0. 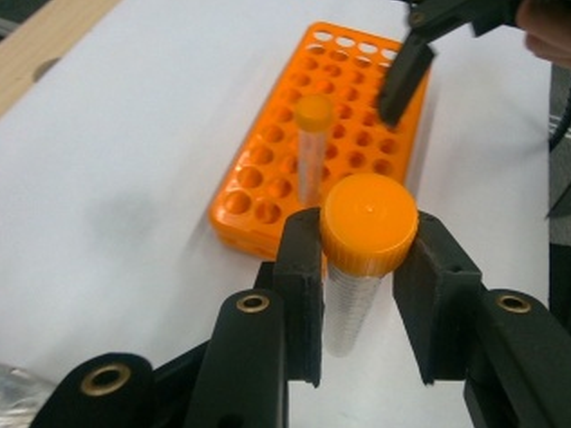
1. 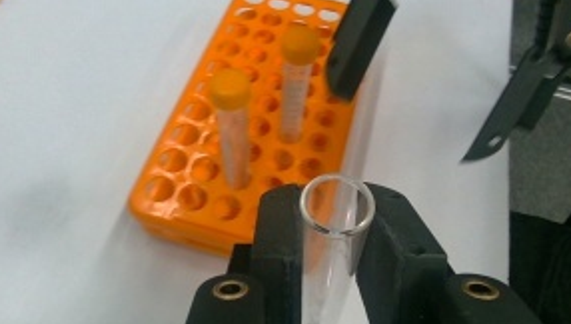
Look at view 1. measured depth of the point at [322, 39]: 365 millimeters
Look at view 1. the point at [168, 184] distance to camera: 282 millimeters
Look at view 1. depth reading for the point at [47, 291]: 285 millimeters
